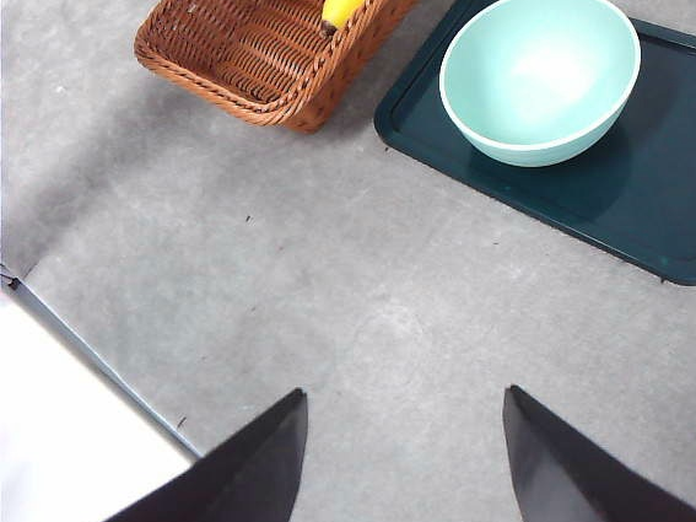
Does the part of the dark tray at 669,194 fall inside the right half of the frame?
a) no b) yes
b)
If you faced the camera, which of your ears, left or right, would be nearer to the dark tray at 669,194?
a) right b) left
b)
